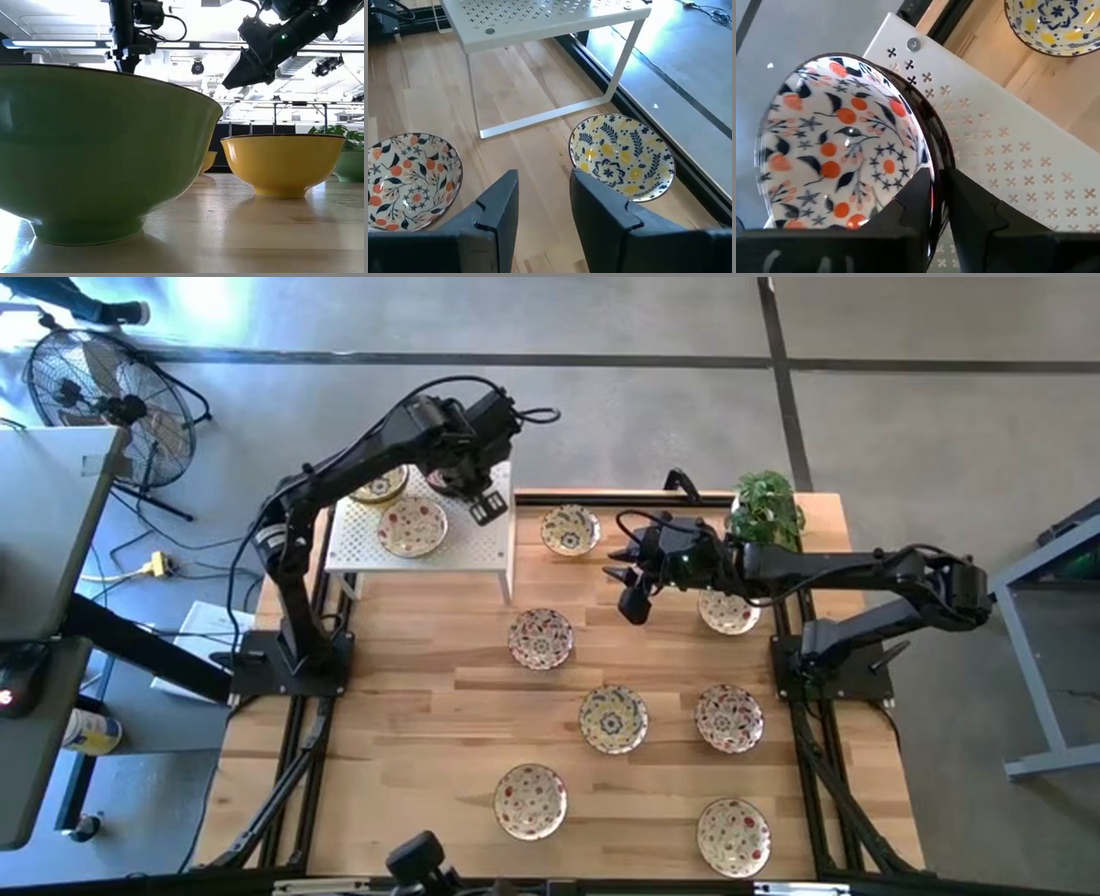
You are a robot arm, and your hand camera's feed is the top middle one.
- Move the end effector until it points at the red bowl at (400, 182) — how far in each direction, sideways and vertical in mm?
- 157 millimetres left; 98 millimetres down
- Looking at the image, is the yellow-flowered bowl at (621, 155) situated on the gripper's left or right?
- right
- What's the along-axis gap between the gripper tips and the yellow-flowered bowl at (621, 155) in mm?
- 202 millimetres
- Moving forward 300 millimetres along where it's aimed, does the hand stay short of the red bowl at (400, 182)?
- no
